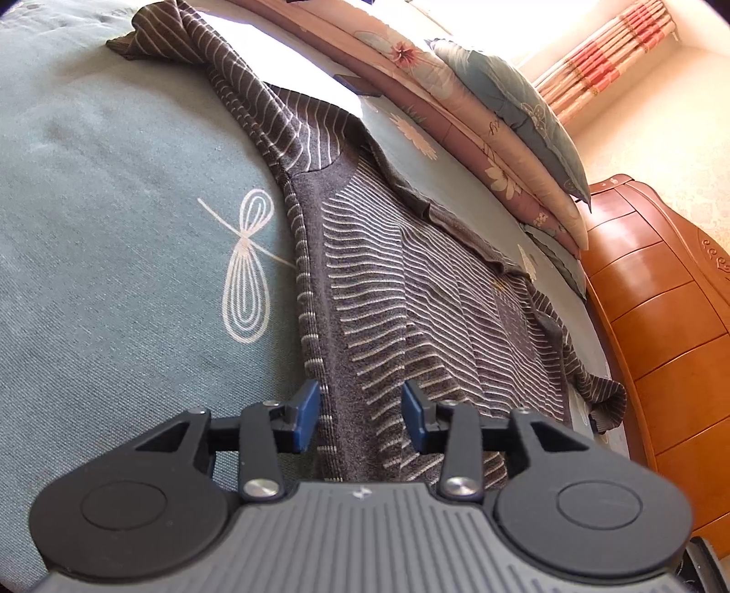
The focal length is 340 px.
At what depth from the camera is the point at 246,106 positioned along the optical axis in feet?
0.969

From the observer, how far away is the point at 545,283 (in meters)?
0.772

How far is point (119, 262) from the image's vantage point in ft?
0.516

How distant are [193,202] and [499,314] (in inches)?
15.37

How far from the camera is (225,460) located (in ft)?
0.479

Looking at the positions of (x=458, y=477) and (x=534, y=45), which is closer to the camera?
(x=458, y=477)

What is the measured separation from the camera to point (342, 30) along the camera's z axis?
26.60 inches

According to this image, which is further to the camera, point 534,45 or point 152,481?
point 534,45

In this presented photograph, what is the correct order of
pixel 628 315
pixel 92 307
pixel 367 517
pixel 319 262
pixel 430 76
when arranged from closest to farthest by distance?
1. pixel 367 517
2. pixel 92 307
3. pixel 319 262
4. pixel 430 76
5. pixel 628 315

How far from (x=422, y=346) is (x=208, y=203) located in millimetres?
205

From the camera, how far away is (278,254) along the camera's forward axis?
242 millimetres

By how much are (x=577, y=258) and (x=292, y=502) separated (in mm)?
1324

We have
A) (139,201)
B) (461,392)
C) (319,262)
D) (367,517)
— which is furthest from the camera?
(461,392)

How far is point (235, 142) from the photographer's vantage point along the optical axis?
275mm

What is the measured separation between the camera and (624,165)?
4.612ft

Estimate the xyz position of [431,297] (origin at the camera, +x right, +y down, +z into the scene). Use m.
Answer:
(0.074, -0.012, 0.352)

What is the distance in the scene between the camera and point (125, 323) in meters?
0.146

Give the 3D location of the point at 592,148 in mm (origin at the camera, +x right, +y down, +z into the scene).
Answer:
(1577, -1090, 1723)

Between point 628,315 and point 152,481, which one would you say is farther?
point 628,315

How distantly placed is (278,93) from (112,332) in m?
0.380

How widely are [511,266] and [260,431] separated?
54.9 cm

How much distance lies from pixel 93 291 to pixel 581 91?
2678 mm

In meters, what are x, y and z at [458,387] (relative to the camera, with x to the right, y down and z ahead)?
(0.086, 0.071, 0.288)
